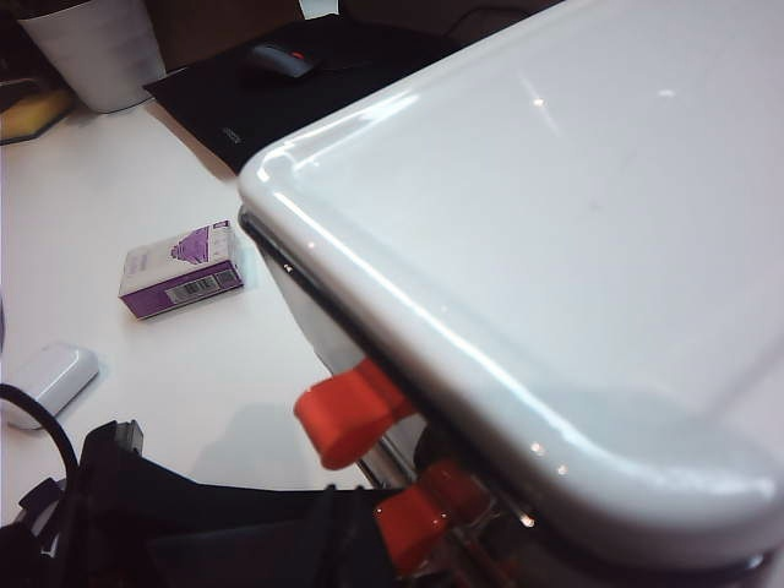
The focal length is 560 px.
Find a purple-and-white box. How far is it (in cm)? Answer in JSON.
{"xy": [180, 270], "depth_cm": 36.4}
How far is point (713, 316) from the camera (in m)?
0.073
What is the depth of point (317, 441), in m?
0.107
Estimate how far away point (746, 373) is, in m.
0.066
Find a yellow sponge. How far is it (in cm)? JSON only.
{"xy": [31, 115], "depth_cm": 78.6}
